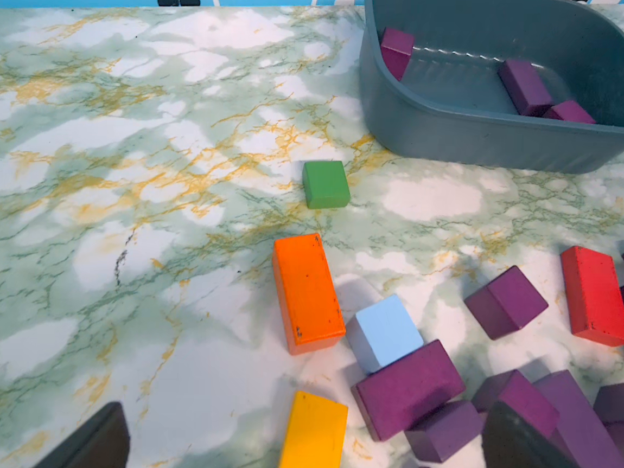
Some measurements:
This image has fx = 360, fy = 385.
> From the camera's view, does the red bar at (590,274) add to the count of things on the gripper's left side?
no
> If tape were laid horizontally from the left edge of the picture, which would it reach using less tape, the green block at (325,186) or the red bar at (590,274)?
the green block
